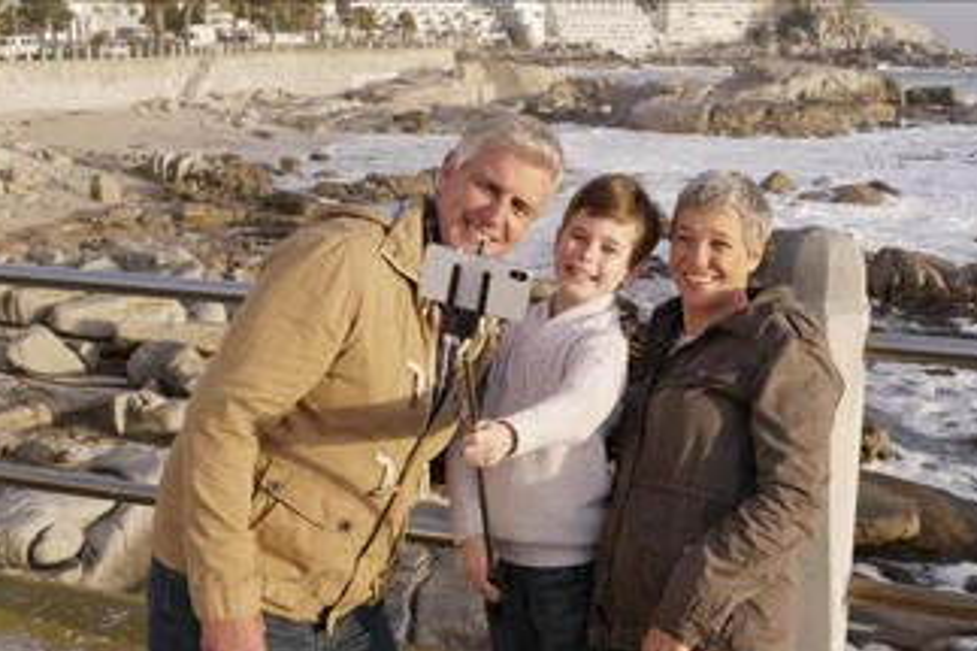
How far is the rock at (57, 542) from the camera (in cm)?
632.0
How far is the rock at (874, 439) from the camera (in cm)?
1085.2
